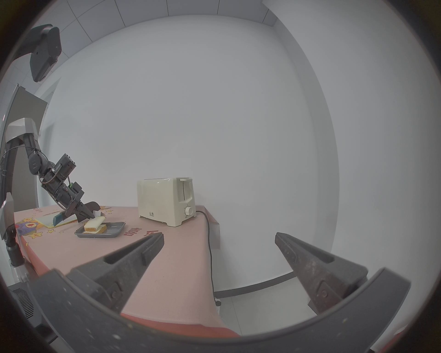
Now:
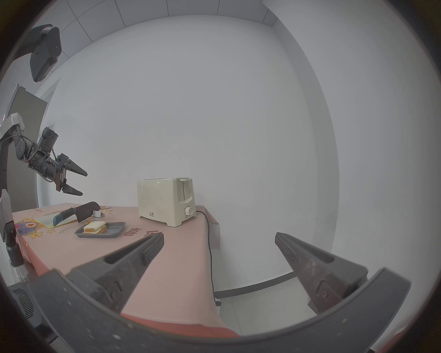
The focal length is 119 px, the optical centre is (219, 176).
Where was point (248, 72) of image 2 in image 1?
[246, 74]
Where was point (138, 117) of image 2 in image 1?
[138, 118]
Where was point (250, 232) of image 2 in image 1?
[247, 232]
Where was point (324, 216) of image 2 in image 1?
[321, 216]
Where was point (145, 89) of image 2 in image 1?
[144, 91]
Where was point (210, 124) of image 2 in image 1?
[209, 126]
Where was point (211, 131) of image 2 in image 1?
[209, 133]
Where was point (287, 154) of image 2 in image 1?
[284, 155]
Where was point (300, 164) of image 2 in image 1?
[297, 165]
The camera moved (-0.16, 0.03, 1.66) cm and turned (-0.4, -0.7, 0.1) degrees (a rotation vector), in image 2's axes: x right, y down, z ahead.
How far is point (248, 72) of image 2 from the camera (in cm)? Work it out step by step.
In image 1: (246, 74)
Lens distortion: too large to triangulate
Estimated depth ≈ 68.6 cm
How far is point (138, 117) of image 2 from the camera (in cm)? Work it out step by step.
In image 1: (138, 118)
Lens distortion: too large to triangulate
Estimated depth ≈ 61.3 cm
